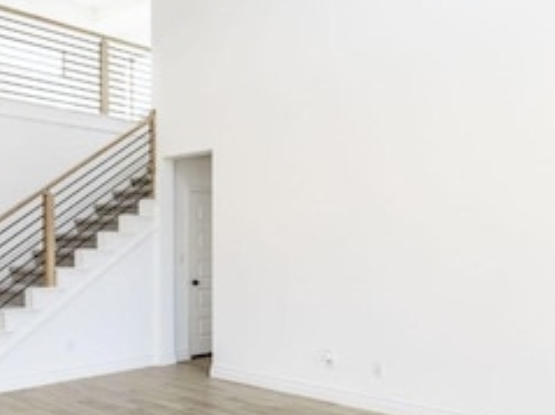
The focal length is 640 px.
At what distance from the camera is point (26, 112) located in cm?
726

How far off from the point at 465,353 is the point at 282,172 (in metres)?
2.20

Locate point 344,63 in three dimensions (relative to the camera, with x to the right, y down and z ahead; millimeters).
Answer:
(542, -1136, 5178)

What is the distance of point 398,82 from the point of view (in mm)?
4823

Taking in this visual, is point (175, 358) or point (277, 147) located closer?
point (277, 147)

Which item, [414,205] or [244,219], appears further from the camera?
[244,219]

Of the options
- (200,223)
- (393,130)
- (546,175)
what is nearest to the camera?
(546,175)

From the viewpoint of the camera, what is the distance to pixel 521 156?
414 centimetres

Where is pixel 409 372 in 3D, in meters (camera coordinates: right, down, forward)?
(0.99, 1.23, 4.67)

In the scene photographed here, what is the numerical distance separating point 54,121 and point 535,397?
19.3ft

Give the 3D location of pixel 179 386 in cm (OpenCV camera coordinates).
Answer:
(-89, 164, 577)

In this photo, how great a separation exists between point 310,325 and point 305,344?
174 mm

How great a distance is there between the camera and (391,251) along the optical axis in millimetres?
4804

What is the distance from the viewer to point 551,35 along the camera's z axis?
13.3 feet

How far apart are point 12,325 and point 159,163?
7.21 feet

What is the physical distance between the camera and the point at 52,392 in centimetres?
550

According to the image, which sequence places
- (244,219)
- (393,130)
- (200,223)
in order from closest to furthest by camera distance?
(393,130) → (244,219) → (200,223)

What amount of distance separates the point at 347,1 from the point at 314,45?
436 millimetres

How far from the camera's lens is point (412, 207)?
4693 mm

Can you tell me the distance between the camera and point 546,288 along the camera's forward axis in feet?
13.1

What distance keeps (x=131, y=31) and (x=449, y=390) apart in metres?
9.44

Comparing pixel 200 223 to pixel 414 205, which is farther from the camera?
pixel 200 223

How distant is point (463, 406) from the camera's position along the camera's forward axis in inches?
172
